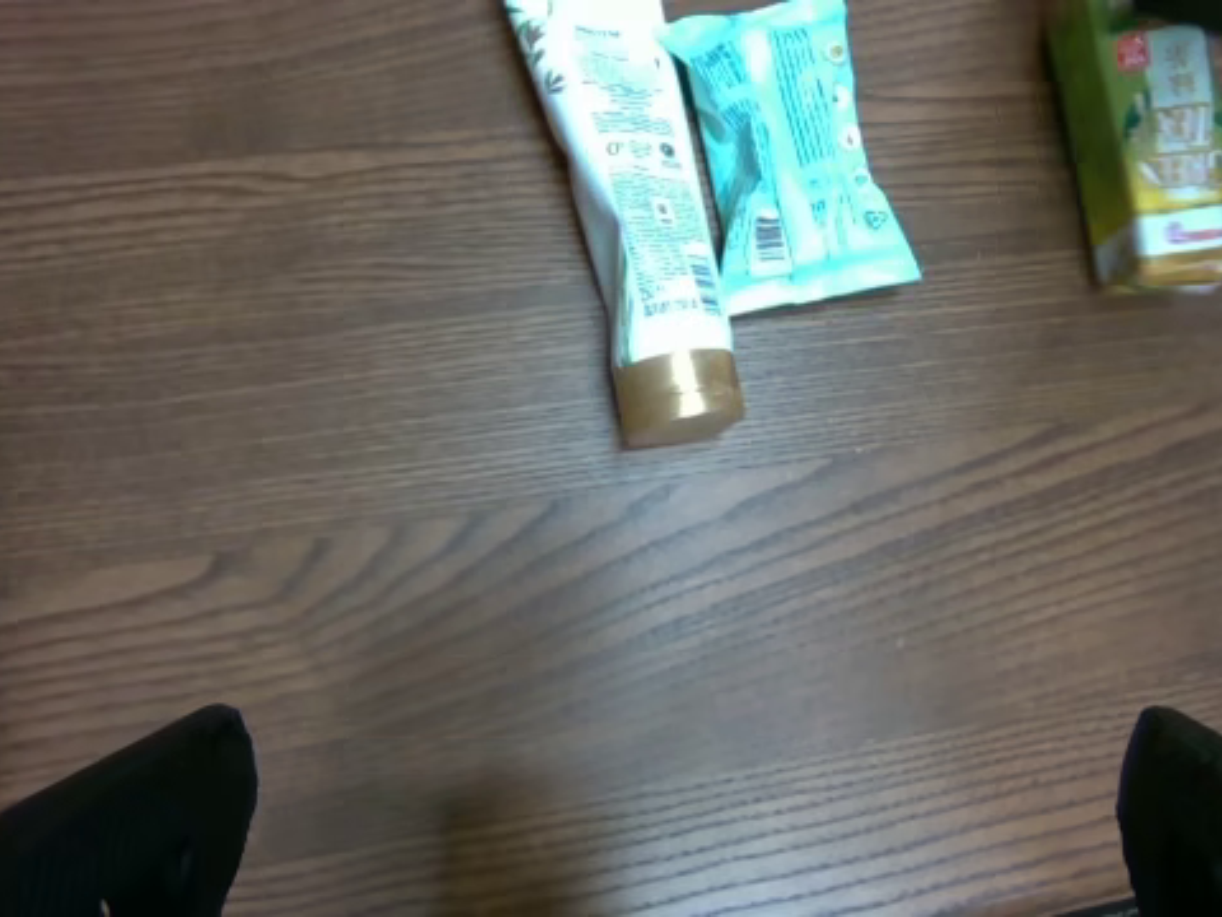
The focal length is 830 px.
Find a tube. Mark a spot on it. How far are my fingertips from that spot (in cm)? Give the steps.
Where the fingertips would meet: pixel (664, 753), depth ≈ 9.5 cm
Tube: pixel (599, 62), depth ≈ 32.9 cm
Ahead = object depth - fingertip depth = 32.9 - 9.5 = 23.4 cm
Right of the fingertips ≈ -2.8 cm
Down from the fingertips ≈ -19.3 cm
Total distance = √(ahead² + right² + down²) = √(23.4² + (-2.8)² + (-19.3)²) = 30.5 cm
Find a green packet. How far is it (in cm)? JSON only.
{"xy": [808, 217], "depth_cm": 34.0}
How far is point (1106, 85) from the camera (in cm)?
34.1
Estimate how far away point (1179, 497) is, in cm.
37.1
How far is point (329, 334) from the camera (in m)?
0.339
